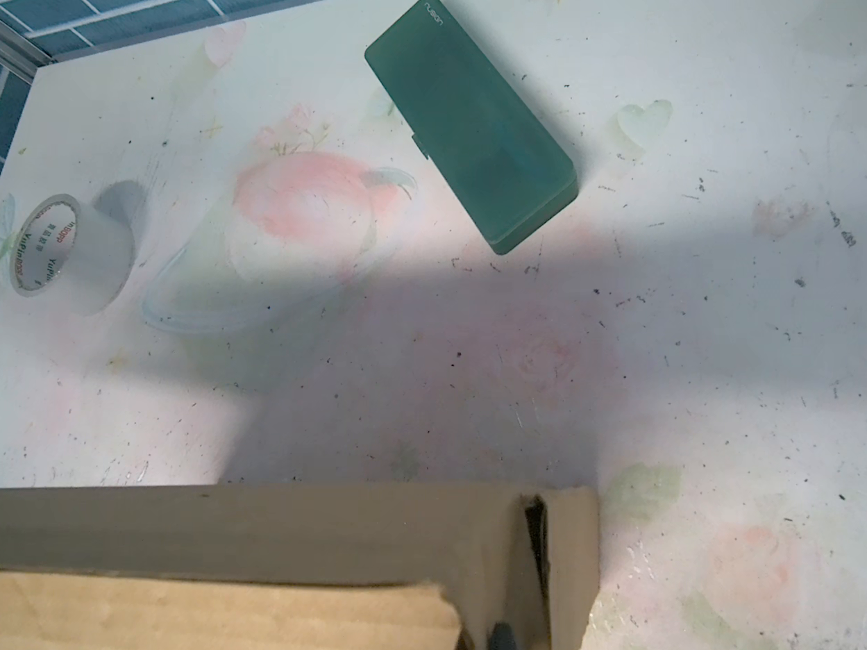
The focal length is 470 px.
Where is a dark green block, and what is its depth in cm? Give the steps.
Pixel: (508, 171)
Edges: (426, 155), (511, 88)
Size in pixels = √((511 − 426)² + (155 − 88)²) = 108 px
Actual size ≈ 7.0 cm
Depth = focal length × actual size / size in pixels = 470 × 7.0 / 108 = 30.5 cm
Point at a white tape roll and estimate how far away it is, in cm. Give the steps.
Pixel: (73, 252)
Edges: (20, 232), (124, 284)
Size in pixels = √((124 − 20)² + (284 − 232)²) = 116 px
Actual size ≈ 10.8 cm
Depth = focal length × actual size / size in pixels = 470 × 10.8 / 116 = 43.8 cm
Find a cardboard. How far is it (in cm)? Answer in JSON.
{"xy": [296, 596], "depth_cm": 8.8}
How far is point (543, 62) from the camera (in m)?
0.341
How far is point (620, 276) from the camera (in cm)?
29.0
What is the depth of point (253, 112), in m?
0.432
